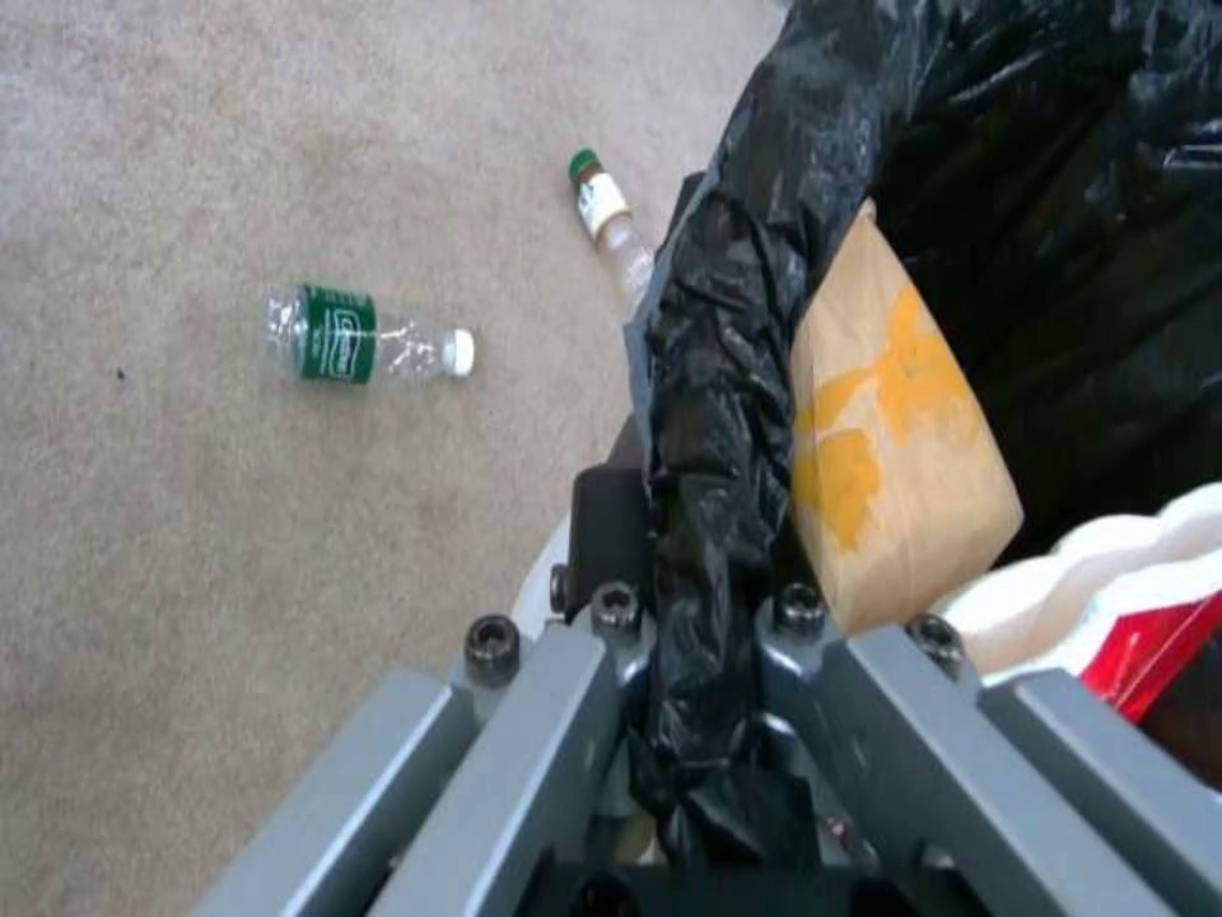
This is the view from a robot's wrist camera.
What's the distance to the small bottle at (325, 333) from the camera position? 49.1 centimetres.
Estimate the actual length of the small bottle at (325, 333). That's around 17.3 centimetres.
